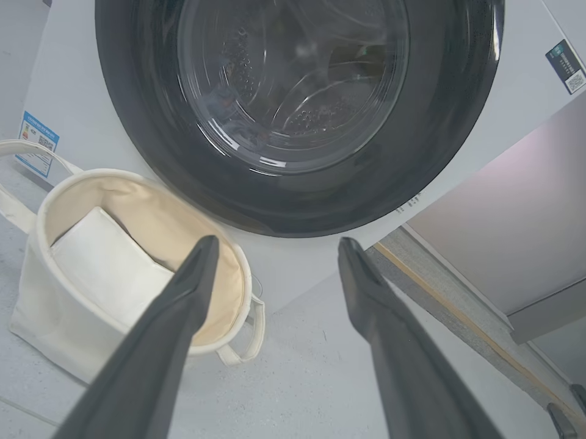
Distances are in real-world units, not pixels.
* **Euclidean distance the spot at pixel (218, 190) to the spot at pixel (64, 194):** 20.4 centimetres
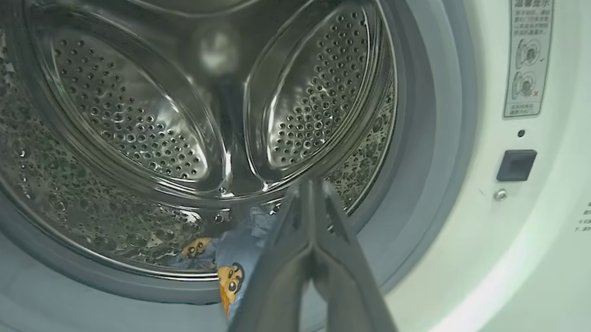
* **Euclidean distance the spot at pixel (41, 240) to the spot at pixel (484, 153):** 32.2 centimetres
